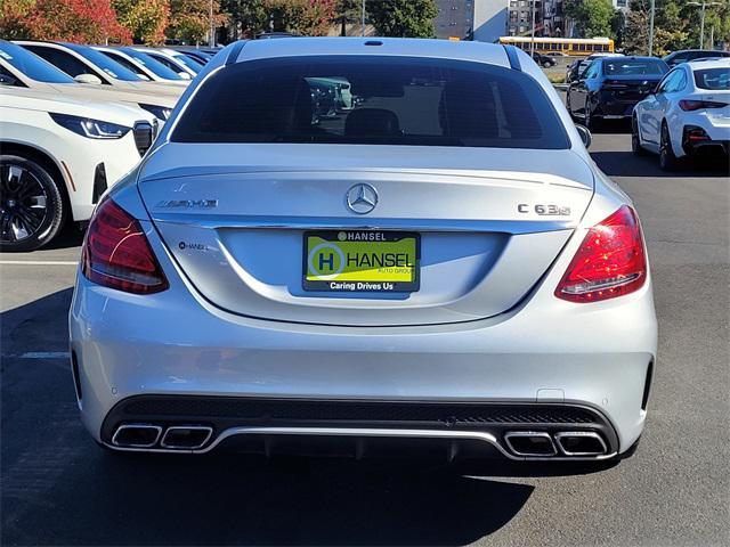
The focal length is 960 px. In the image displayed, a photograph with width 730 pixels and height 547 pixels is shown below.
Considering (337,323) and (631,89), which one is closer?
(337,323)

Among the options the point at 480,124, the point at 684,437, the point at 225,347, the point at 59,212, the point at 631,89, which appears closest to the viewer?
the point at 225,347

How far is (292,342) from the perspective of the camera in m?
2.98

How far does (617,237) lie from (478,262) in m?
0.49

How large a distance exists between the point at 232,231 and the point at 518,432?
1105 mm

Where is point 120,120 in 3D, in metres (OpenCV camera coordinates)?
(-2.19, -1.37, 8.54)

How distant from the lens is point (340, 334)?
9.78 feet

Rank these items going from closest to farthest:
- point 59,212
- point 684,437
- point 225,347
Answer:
1. point 225,347
2. point 684,437
3. point 59,212

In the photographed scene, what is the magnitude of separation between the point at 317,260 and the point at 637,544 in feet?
5.19

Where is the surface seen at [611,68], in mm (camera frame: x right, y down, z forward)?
(5754, -4771, 22266)

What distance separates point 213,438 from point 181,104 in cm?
146

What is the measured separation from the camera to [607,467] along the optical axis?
3.29m

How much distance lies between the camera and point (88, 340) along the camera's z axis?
123 inches

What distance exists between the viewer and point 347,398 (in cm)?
299

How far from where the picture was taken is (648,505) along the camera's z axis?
147 inches

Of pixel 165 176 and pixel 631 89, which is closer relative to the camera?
pixel 165 176

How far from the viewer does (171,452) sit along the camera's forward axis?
3123 mm

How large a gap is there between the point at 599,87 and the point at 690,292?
48.5 feet

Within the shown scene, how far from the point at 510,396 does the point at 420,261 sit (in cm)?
51

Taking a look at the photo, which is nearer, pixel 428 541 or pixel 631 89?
pixel 428 541

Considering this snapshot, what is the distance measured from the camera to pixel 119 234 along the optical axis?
123 inches

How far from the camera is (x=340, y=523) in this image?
11.8 ft

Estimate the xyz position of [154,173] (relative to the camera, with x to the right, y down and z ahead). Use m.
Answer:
(-0.70, -0.33, 3.19)
